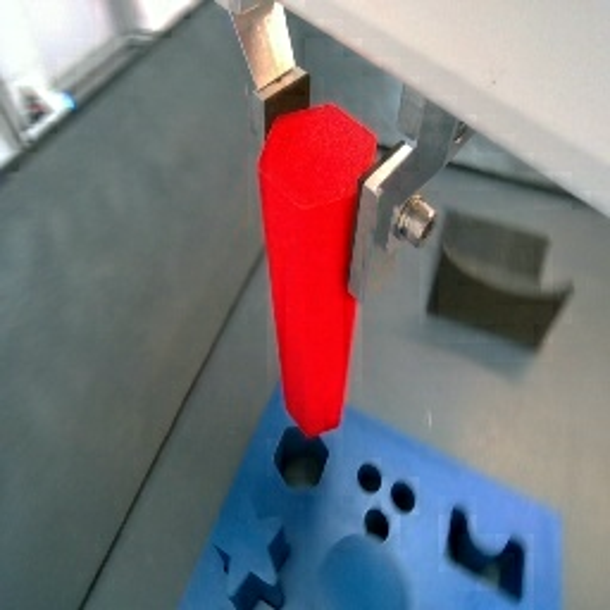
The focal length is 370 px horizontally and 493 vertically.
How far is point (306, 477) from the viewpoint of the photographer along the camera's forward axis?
0.33 metres

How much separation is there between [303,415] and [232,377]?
0.676 ft

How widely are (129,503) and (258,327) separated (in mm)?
183

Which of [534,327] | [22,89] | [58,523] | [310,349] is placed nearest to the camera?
[310,349]

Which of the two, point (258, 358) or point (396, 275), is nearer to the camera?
point (258, 358)

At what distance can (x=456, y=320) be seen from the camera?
0.42 meters

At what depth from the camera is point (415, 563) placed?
0.842 ft

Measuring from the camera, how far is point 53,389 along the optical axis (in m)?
0.30

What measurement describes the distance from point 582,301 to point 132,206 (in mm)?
503

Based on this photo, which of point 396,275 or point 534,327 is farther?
point 396,275

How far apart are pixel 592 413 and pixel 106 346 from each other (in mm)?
462

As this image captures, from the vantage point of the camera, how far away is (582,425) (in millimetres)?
354

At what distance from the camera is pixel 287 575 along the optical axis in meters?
0.26

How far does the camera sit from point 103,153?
36.0 cm

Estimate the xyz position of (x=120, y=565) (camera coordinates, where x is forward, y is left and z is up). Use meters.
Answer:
(0.309, 0.149, -0.162)

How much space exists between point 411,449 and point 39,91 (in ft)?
1.73

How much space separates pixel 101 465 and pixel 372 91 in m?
0.53

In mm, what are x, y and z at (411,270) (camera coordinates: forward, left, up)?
(461, -140, 35)

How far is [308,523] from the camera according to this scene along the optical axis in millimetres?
273

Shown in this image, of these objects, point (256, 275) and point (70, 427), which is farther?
point (256, 275)

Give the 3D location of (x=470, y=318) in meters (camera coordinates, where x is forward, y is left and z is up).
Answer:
(0.409, -0.190, -0.009)

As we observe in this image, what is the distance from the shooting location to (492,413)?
0.36 meters

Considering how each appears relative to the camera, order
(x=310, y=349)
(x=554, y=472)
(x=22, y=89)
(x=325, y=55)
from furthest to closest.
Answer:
(x=325, y=55) → (x=22, y=89) → (x=554, y=472) → (x=310, y=349)
